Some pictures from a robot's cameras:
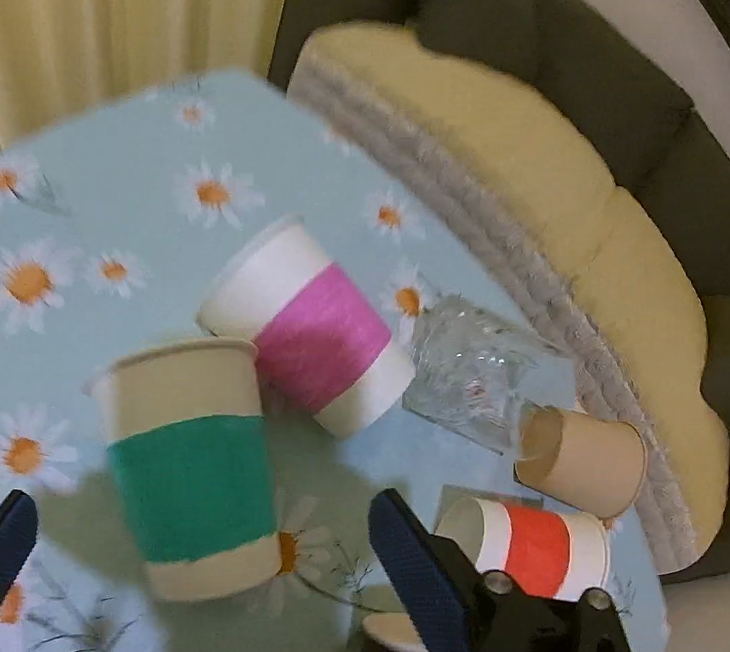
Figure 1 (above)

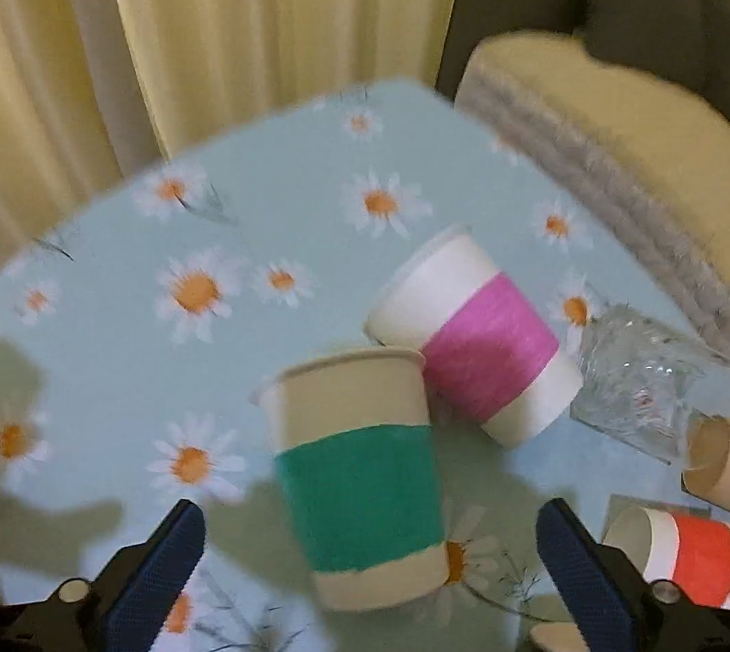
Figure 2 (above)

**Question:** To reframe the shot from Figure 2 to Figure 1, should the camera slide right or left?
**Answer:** right

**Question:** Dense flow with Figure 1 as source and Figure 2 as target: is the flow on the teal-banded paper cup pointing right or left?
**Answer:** right

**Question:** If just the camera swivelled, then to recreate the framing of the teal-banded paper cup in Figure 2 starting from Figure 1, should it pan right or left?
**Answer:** left

